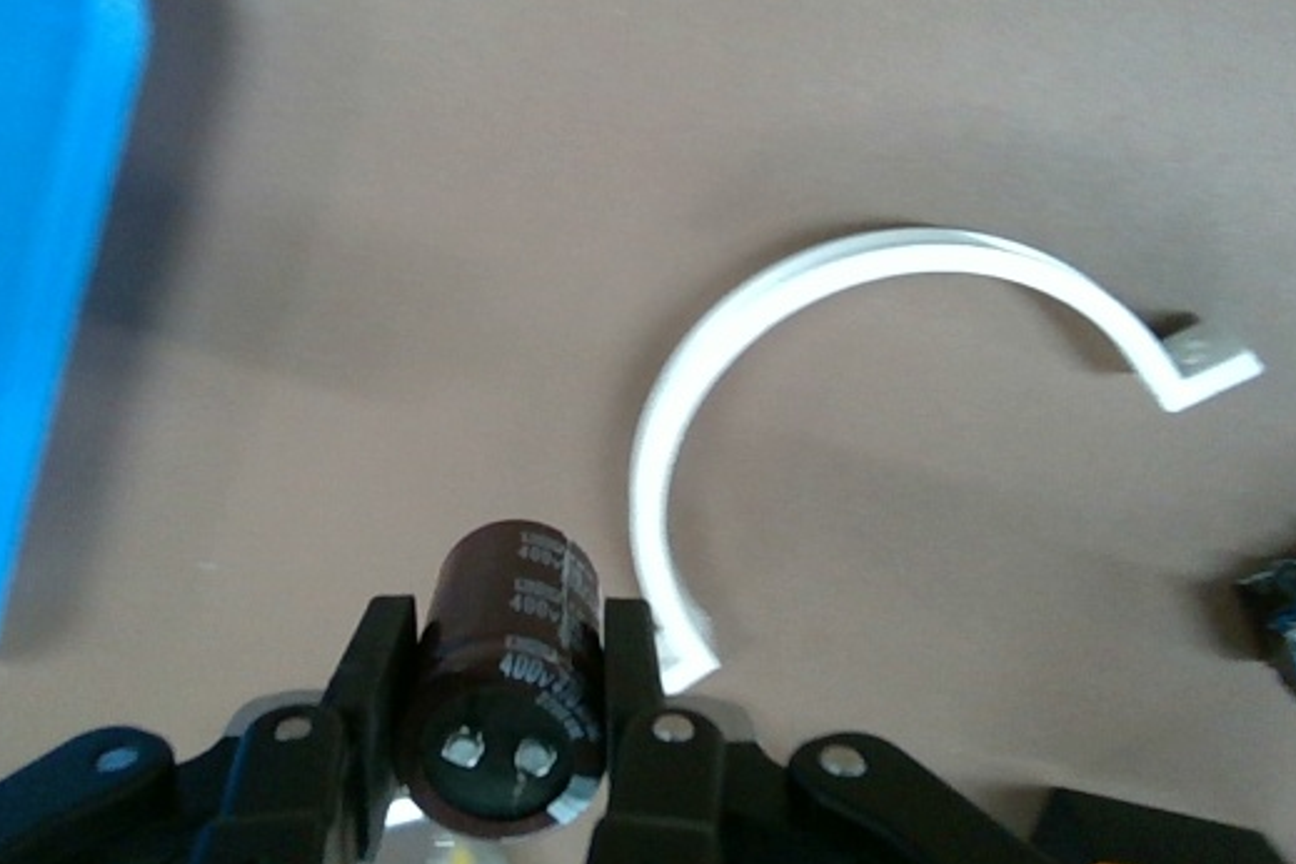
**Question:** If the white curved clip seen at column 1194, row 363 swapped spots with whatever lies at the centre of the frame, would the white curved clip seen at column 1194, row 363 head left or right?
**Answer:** left

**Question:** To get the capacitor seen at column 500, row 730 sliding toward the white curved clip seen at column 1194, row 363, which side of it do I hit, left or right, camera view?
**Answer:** left

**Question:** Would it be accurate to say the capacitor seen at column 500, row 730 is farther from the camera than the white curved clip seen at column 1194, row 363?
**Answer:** no

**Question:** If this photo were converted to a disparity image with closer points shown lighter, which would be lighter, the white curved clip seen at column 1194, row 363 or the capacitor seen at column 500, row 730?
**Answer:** the capacitor

